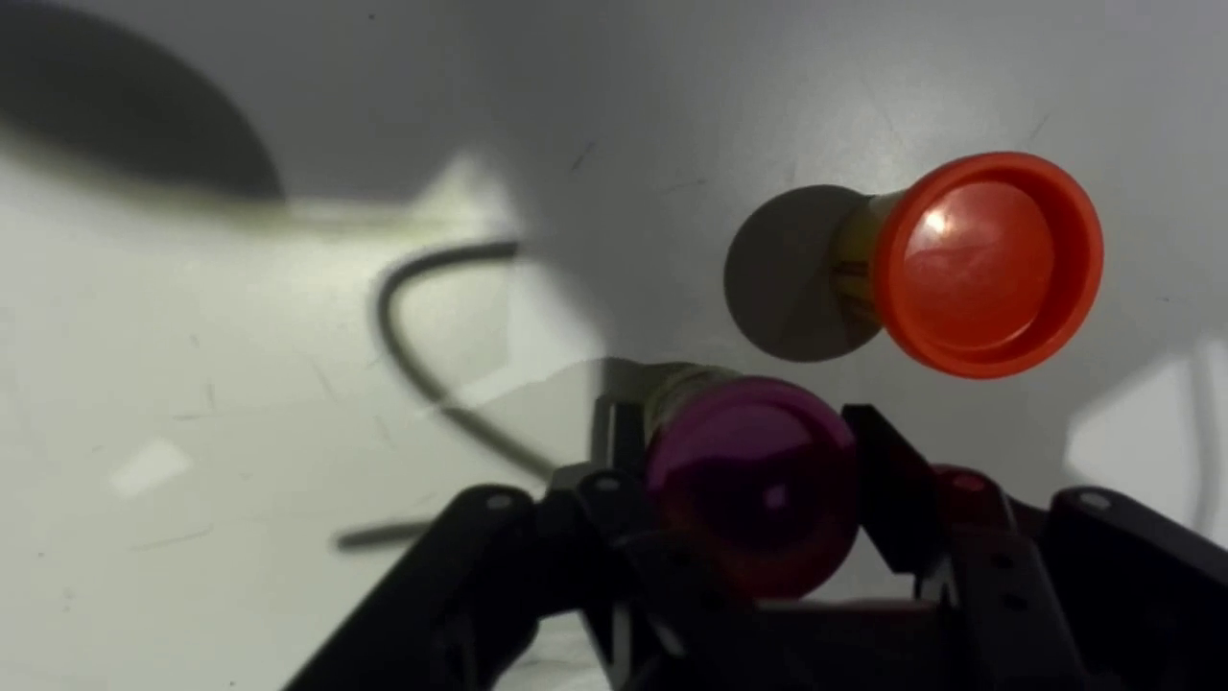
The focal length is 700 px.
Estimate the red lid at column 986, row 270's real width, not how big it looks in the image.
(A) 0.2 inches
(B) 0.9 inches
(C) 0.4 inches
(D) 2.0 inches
D
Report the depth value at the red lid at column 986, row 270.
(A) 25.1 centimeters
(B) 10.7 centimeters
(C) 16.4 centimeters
C
